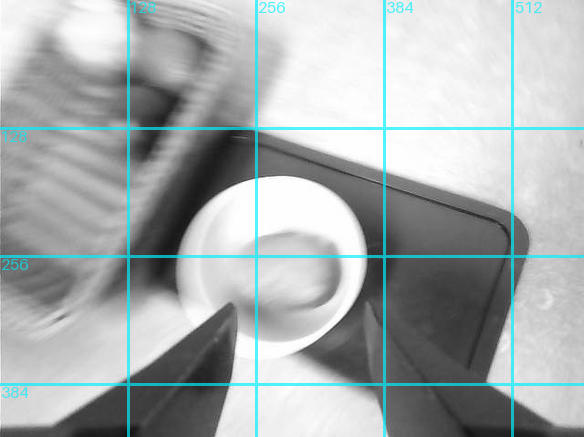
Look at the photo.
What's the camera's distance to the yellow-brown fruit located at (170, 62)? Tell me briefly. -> That's 33.7 cm.
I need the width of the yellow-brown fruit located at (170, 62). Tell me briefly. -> About 5.4 cm, judging by the image.
